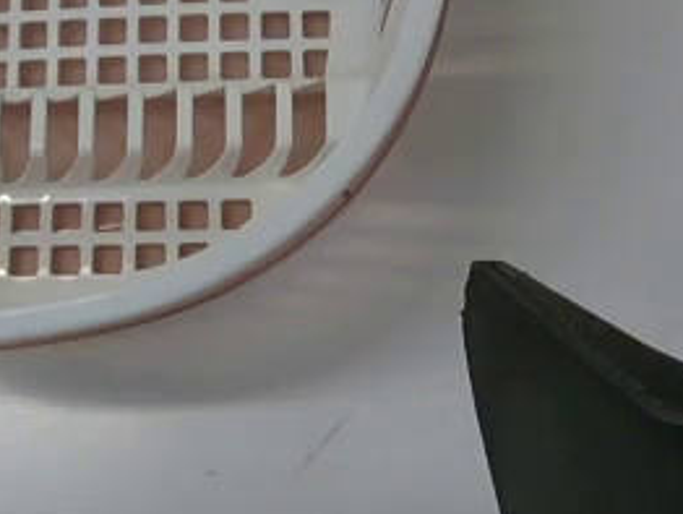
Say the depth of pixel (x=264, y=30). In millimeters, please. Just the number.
535
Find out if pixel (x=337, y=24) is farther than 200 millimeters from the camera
Yes.
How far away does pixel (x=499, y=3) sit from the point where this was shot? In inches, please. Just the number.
21.6
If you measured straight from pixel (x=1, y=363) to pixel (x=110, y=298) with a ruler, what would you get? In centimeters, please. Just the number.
18.6
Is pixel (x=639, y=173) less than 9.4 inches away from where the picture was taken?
No.
